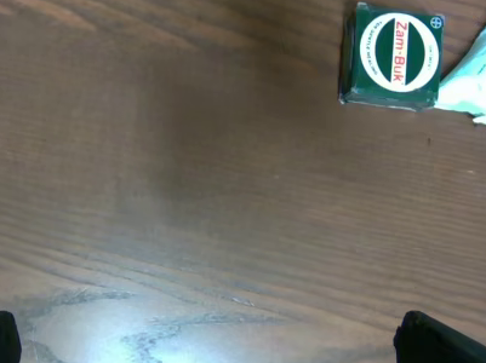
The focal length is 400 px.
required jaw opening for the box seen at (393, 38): 0.06 m
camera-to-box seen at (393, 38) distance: 0.26 m
